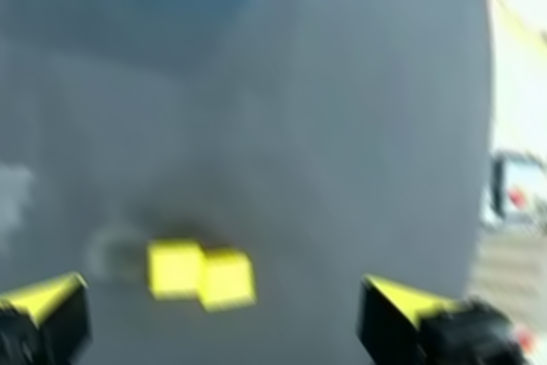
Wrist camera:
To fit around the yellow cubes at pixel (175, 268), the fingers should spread 3 centimetres.
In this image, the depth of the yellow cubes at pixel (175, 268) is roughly 23 centimetres.
